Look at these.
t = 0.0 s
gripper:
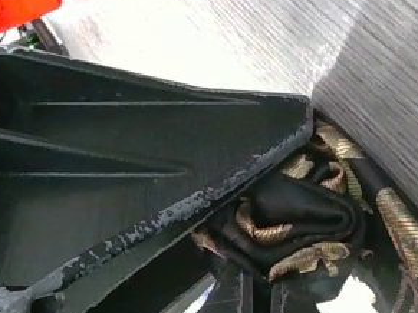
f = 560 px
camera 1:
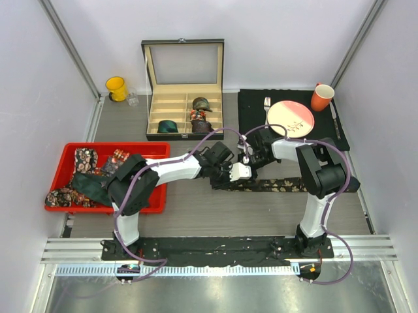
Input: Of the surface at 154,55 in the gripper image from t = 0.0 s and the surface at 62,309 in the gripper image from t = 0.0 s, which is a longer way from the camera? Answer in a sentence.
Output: Seen from the camera, of the surface at 154,55 in the gripper image from t = 0.0 s and the surface at 62,309 in the gripper image from t = 0.0 s the further one is the surface at 154,55 in the gripper image from t = 0.0 s.
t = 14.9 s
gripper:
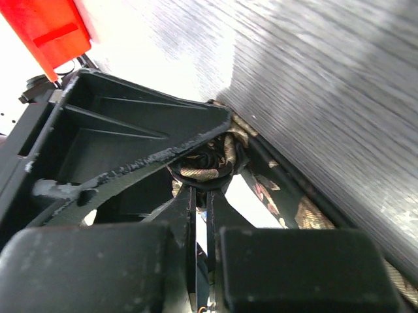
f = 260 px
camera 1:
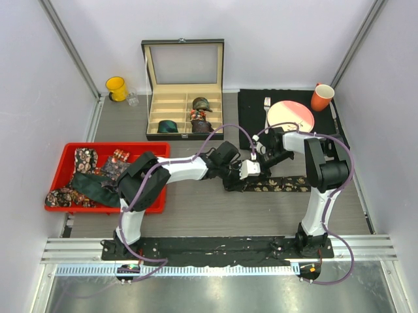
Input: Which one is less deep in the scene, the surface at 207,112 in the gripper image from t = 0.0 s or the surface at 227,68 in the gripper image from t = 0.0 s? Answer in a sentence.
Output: Weighing the surface at 207,112 in the gripper image from t = 0.0 s against the surface at 227,68 in the gripper image from t = 0.0 s for camera distance, the nearer is the surface at 207,112 in the gripper image from t = 0.0 s.
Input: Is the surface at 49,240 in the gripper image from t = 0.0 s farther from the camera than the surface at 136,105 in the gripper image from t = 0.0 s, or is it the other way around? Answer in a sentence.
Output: Of the surface at 49,240 in the gripper image from t = 0.0 s and the surface at 136,105 in the gripper image from t = 0.0 s, the camera is farther from the surface at 136,105 in the gripper image from t = 0.0 s.
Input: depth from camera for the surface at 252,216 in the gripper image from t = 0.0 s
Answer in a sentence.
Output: The distance from the camera to the surface at 252,216 in the gripper image from t = 0.0 s comes out to 0.140 m.
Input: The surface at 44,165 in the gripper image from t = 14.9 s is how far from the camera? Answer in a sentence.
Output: The surface at 44,165 in the gripper image from t = 14.9 s sits 0.110 m from the camera.
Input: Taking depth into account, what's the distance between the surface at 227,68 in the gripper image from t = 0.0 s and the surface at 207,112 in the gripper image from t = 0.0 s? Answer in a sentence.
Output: The surface at 207,112 in the gripper image from t = 0.0 s lies at a distance from the surface at 227,68 in the gripper image from t = 0.0 s of about 0.052 m.
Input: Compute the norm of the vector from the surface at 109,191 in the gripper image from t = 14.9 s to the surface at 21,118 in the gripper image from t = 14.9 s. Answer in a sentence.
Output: distance from the surface at 109,191 in the gripper image from t = 14.9 s to the surface at 21,118 in the gripper image from t = 14.9 s is roughly 0.061 m
